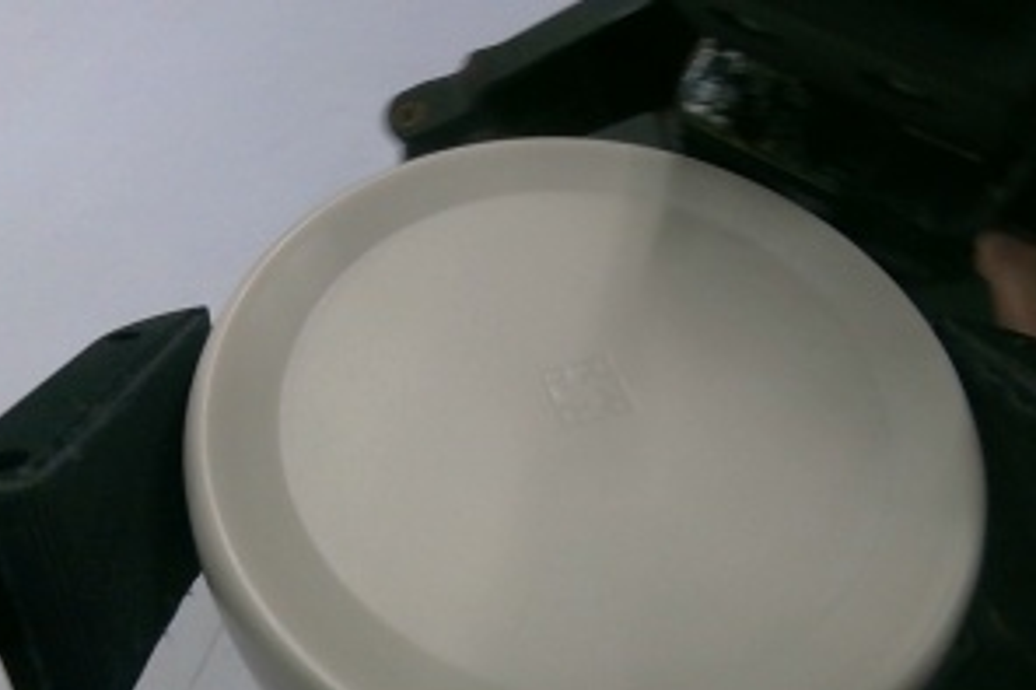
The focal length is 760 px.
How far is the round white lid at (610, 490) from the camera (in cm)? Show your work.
True span ≈ 8.2 cm
Endpoints: (187, 490), (981, 490)
Span in pixels = 981 - 187 = 794 px
Distance from the camera = focal length * true span / span in pixels = 760 * 8.2 / 794 = 7.8 cm
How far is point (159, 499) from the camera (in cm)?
8.3
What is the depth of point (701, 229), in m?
0.097
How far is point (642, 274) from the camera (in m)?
0.093
